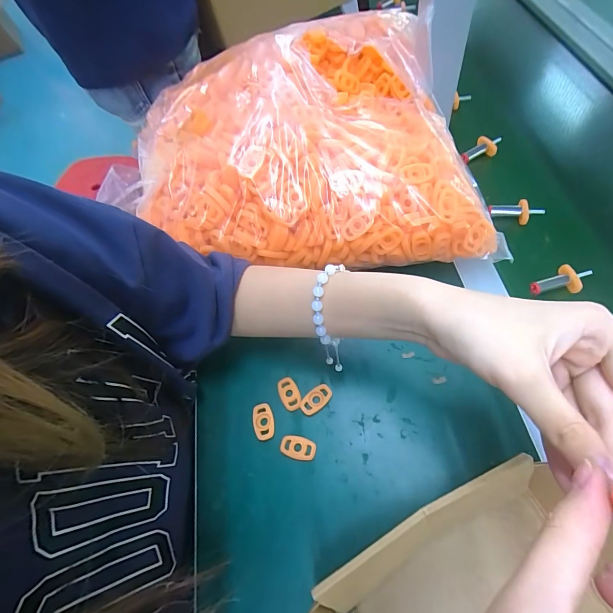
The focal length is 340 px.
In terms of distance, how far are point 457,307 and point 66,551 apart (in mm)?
253

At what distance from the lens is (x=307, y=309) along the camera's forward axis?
11.41 inches

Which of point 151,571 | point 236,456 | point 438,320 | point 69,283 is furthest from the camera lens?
point 236,456

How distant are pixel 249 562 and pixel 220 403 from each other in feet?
0.44

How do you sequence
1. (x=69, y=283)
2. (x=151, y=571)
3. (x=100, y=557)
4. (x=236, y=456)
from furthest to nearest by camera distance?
(x=236, y=456) > (x=151, y=571) > (x=100, y=557) > (x=69, y=283)

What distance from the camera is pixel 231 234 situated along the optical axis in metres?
0.33

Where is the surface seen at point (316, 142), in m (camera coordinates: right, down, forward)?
(0.011, -0.153, 0.313)

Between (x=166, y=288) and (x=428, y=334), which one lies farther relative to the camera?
(x=166, y=288)

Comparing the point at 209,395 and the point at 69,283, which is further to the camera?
the point at 209,395

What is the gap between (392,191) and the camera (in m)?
0.30

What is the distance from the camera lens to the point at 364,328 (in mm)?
240

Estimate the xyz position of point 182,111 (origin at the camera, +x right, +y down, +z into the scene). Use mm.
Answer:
(-123, -200, 358)

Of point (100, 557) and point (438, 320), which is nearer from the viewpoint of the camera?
point (438, 320)

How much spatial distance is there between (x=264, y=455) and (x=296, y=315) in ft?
0.44

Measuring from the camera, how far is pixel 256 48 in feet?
1.18

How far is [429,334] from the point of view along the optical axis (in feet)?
0.65

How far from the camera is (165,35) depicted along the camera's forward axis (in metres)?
0.51

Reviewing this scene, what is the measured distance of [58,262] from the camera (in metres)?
0.21

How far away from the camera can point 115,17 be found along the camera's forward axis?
1.596 ft

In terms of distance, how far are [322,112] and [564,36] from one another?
0.61m

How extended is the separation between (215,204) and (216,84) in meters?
0.14

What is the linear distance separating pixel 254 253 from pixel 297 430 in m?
0.17

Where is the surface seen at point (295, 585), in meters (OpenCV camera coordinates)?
(-0.007, 0.217, 0.267)
